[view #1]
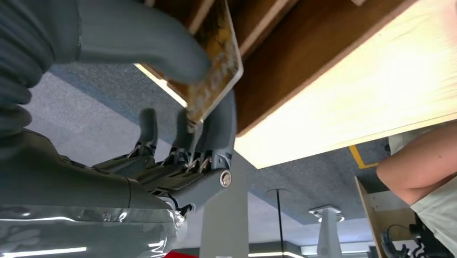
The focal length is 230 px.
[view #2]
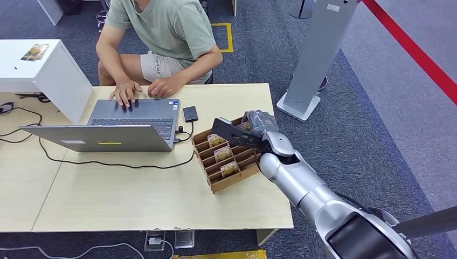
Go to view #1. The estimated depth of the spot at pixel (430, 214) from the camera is 19.0 inches.
